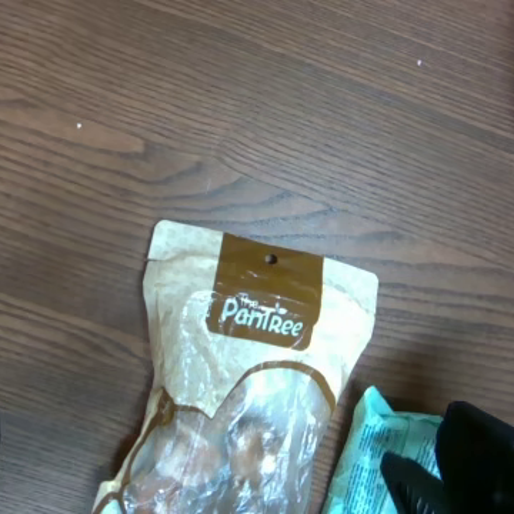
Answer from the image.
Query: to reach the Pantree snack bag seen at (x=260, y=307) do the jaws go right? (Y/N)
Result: Y
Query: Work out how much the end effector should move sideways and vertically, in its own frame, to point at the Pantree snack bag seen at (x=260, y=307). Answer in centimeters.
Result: 2.9 centimeters to the right, 7.9 centimeters down
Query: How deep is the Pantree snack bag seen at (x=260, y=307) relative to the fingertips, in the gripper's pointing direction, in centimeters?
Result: 17.0 centimeters
